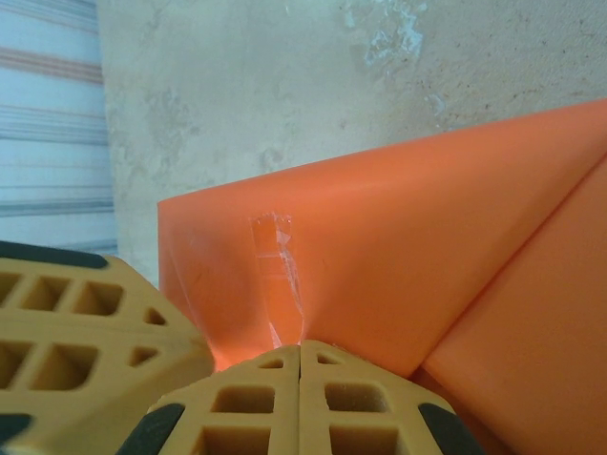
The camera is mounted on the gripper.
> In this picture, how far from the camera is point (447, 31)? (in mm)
212
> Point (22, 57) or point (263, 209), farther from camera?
point (22, 57)
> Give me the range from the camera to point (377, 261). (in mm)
76
